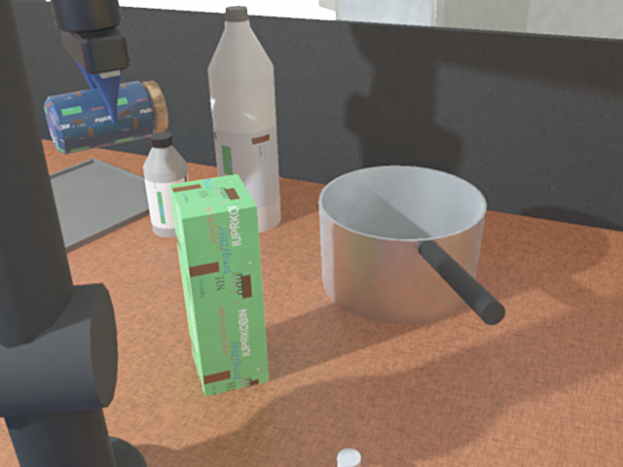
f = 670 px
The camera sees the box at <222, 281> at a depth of 625 millimetres.
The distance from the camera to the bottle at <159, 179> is 928 millimetres.
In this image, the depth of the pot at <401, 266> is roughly 740 millimetres.
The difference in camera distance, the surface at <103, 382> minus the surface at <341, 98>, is -700 millimetres.
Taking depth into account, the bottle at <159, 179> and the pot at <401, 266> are 380 millimetres apart.
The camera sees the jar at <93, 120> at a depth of 760 millimetres.
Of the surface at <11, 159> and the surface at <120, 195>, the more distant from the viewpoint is the surface at <120, 195>.
